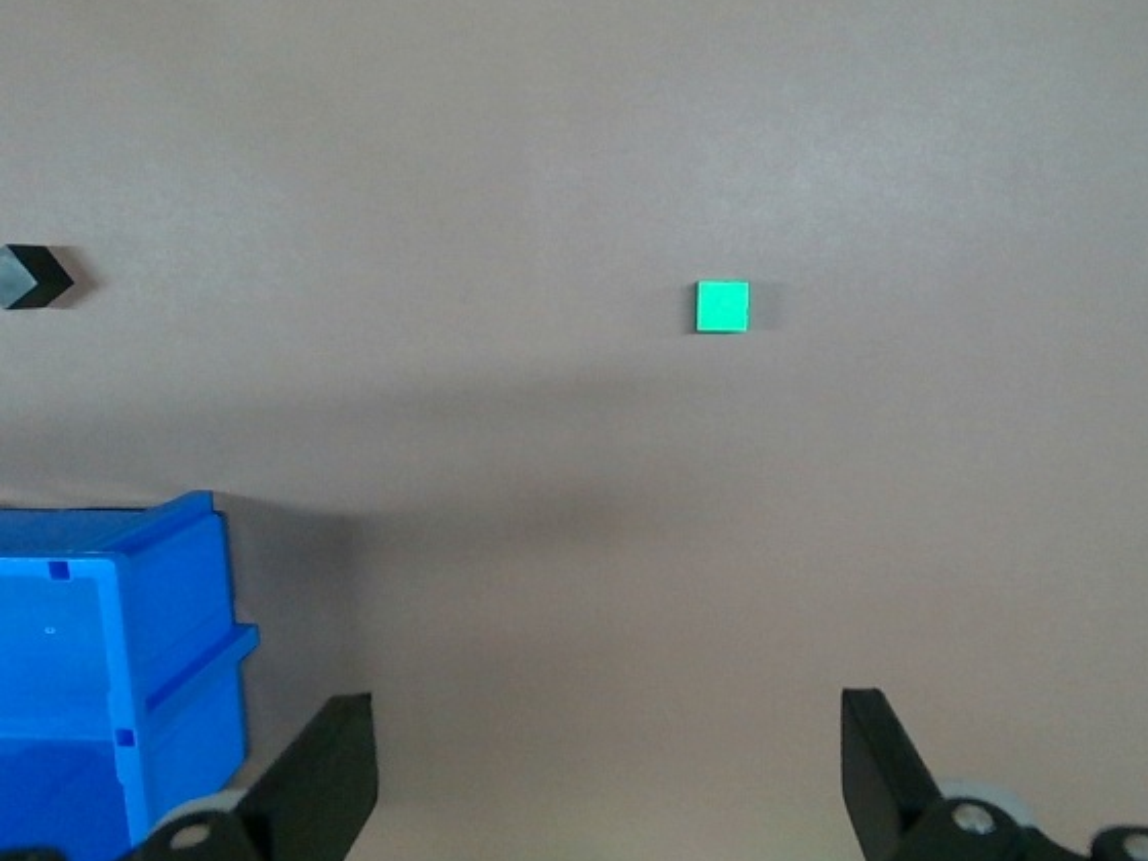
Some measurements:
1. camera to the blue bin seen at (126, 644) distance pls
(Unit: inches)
The depth is 19.6 inches.
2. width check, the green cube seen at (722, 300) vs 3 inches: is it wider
No
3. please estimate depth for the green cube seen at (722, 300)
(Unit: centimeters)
The green cube seen at (722, 300) sits about 55.8 centimeters away.
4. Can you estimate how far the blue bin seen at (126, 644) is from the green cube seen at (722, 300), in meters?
Roughly 0.448 meters in a straight line.
